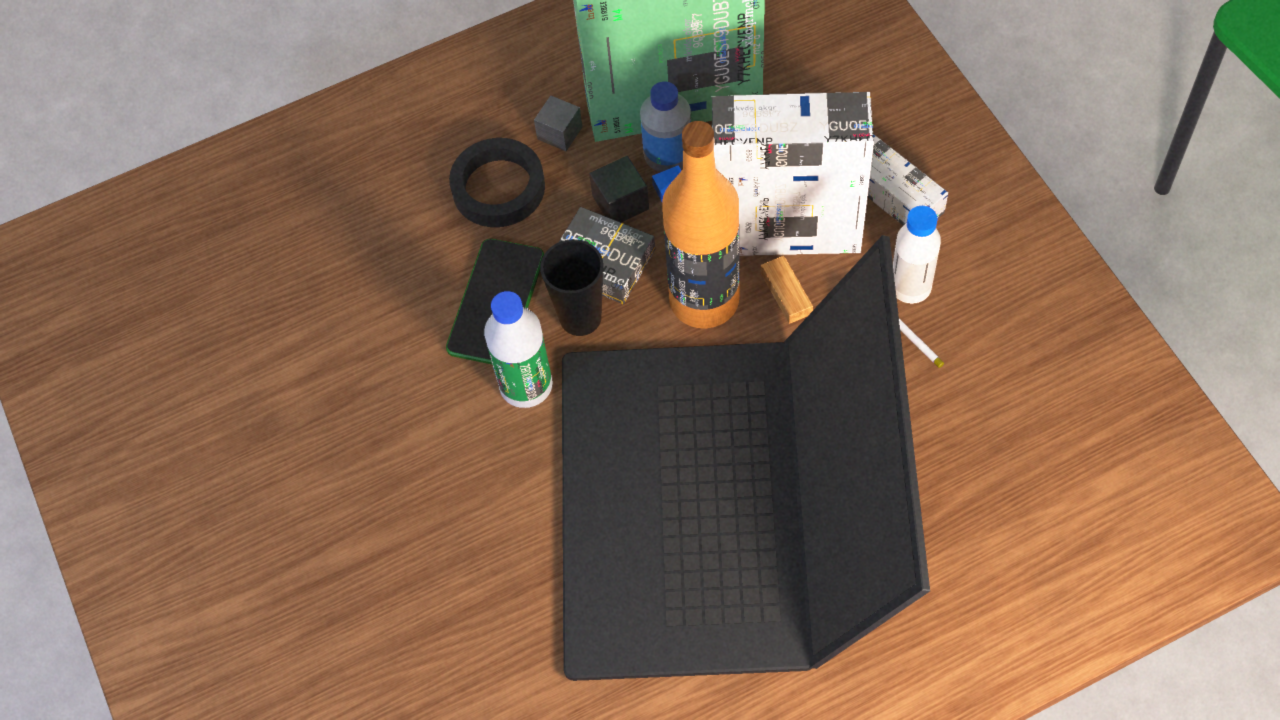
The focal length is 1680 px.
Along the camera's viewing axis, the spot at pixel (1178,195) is 3.0 m out.
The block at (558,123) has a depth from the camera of 1.9 m.
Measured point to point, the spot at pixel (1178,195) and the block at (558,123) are 1.5 m apart.
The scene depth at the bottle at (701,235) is 1.6 m.
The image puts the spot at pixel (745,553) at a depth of 1.7 m.
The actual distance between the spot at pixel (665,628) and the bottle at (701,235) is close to 0.4 m.
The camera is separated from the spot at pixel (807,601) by 1.6 m.
